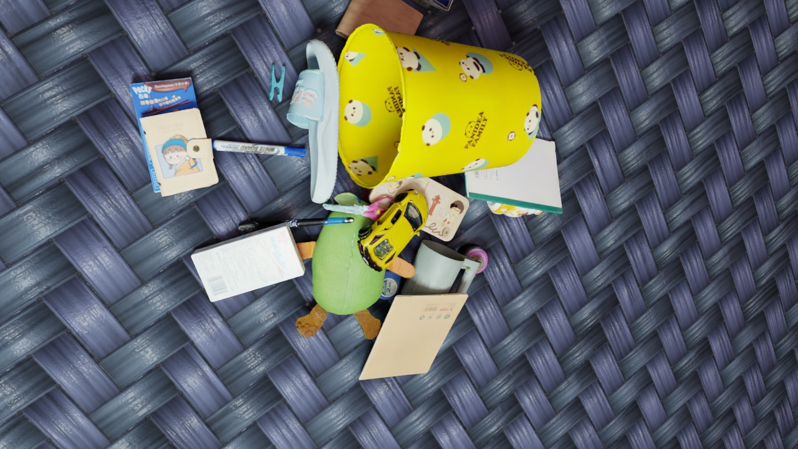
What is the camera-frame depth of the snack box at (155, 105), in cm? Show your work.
Opposite edges: (134, 83), (158, 192)
Physical size across the line of sight ≈ 16.5 cm
Size in the image = √((158 - 134)² + (192 - 83)²) = 112 px
Focal length ≈ 570 px
Depth = focal length × physical size / size in the image = 570 × 16.5 / 112 = 84.0 cm
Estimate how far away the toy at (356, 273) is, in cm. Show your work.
Opposite edges: (372, 204), (372, 339)
Physical size across the line of sight ≈ 22.6 cm
Size in the image = 339 - 204 = 135 px
Depth = focal length × physical size / size in the image = 570 × 22.6 / 135 = 95.4 cm
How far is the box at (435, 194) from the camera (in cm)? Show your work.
Opposite edges: (374, 187), (457, 230)
Physical size across the line of sight ≈ 16.2 cm
Size in the image = √((457 - 374)² + (230 - 187)²) = 93 px
Depth = focal length × physical size / size in the image = 570 × 16.2 / 93 = 99.3 cm
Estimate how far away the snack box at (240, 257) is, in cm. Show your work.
Opposite edges: (199, 278), (297, 247)
Physical size across the line of sight ≈ 16.0 cm
Size in the image = √((297 - 199)² + (278 - 247)²) = 103 px
Depth = focal length × physical size / size in the image = 570 × 16.0 / 103 = 88.5 cm
